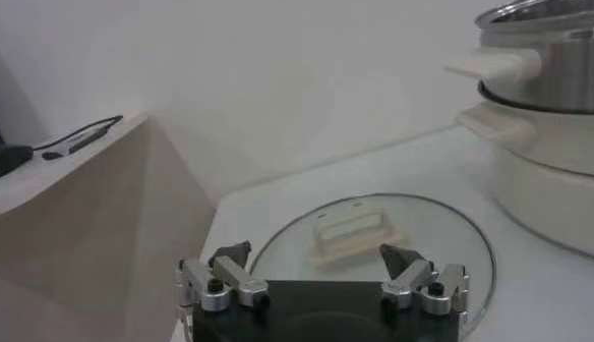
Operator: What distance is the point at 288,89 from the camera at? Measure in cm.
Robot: 61.0 cm.
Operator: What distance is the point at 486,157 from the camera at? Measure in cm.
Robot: 50.6 cm.
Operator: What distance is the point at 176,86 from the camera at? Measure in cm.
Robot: 60.5 cm.
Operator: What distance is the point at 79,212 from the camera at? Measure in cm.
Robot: 70.3 cm.
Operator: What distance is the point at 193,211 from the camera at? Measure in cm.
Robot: 71.0 cm.
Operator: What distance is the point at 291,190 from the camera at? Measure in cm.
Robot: 61.0 cm.
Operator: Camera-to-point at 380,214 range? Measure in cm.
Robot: 37.6 cm.
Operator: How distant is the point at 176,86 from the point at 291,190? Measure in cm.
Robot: 28.1 cm.
